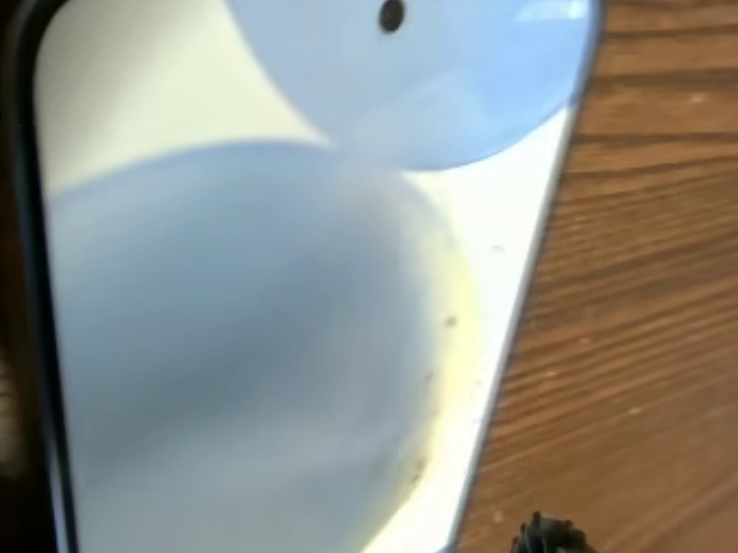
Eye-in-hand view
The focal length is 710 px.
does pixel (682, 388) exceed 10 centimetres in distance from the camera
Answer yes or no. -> yes
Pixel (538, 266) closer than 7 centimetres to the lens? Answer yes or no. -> no
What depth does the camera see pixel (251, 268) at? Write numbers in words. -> eight centimetres
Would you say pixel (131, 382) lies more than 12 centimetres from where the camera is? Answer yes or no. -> no
